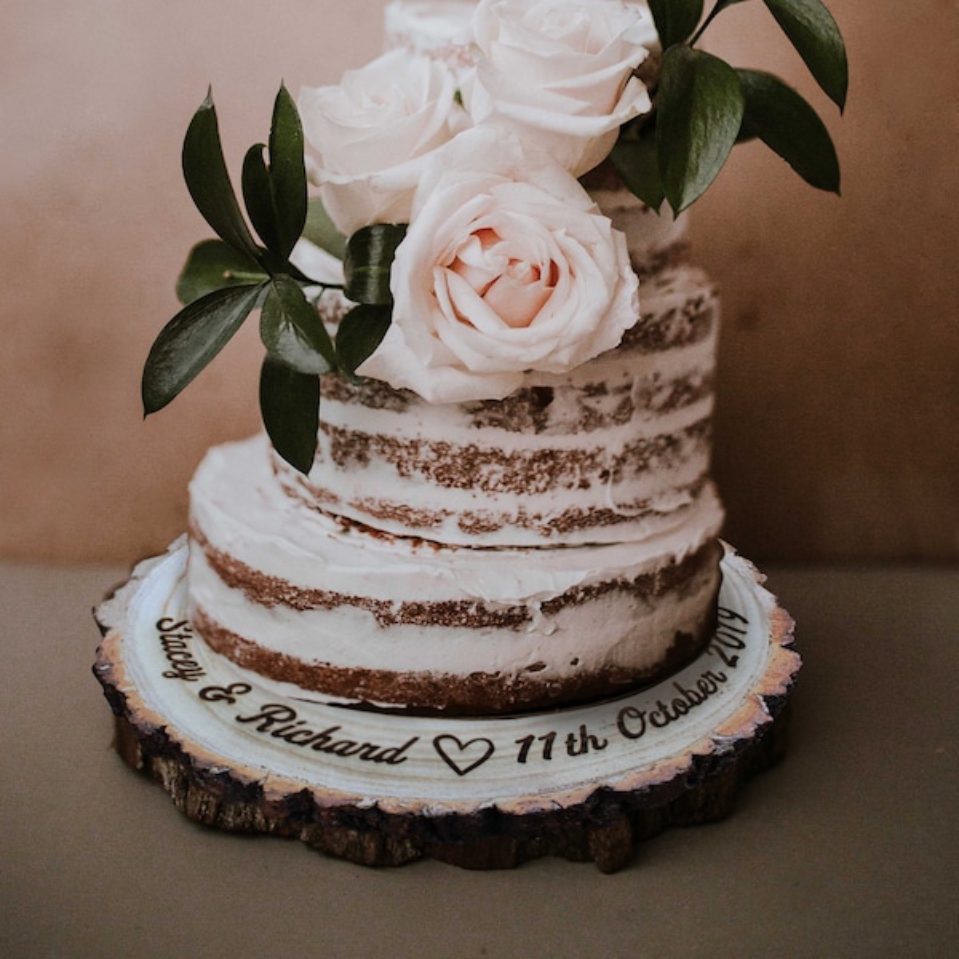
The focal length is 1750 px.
(1) The cake bottom tier at x=437, y=600 length (inches)? Just the number.
Solution: 9.2
(2) How wide is the white rose at x=499, y=277, for grasping purposes (inches)? Just the number.
Solution: 4.2
(3) Roughly how far is the cake bottom tier at x=437, y=600 from the foliage sprig at x=267, y=282 in the actual scene (inches)? Just the number.
Solution: 6.1
(4) Let me check the distance from the white rose at x=499, y=277 to the cake stand at x=435, y=756. Give it in inches. Just the number.
Solution: 8.3
(5) camera to the cake bottom tier at x=437, y=600 distance pls
Give it in inches. Just the number.
Solution: 29.9
